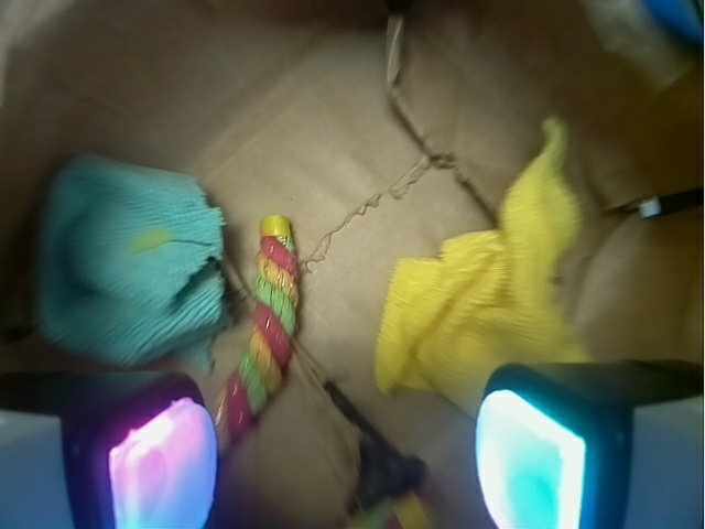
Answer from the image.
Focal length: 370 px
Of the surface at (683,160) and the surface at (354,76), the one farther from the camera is the surface at (354,76).
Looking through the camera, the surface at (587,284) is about 15.9 centimeters away.
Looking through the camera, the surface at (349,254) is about 16.3 centimeters away.
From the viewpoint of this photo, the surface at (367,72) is 17.1 centimeters away.
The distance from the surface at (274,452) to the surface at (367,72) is 17.8 centimeters.
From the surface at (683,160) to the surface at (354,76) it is 14.1 centimeters.
